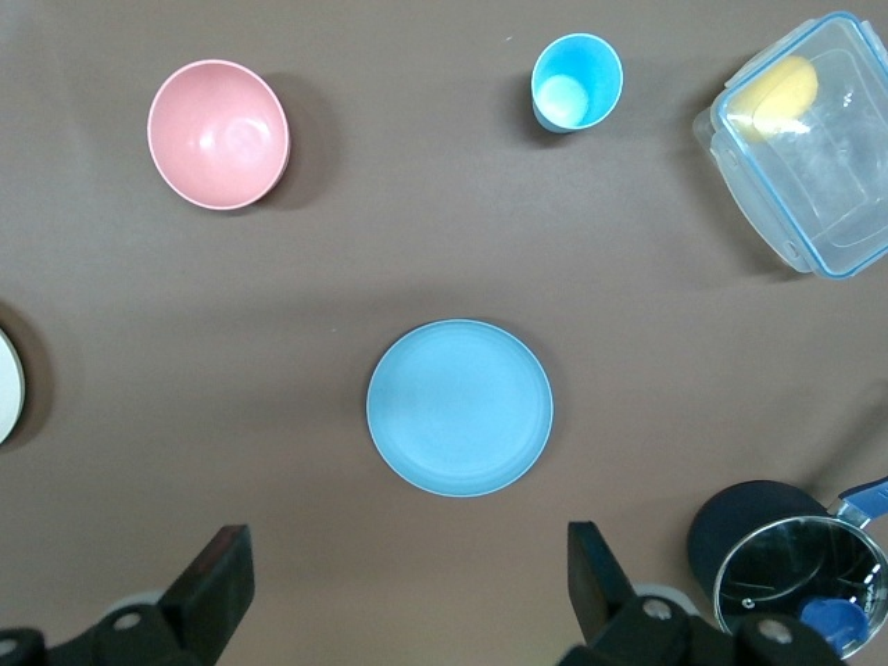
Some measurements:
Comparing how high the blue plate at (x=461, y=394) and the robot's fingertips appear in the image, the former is higher.
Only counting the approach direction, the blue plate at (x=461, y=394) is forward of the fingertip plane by 43 cm.
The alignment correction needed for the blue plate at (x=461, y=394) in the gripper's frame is 3 cm right and 6 cm down.
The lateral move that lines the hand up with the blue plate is 3 cm right.
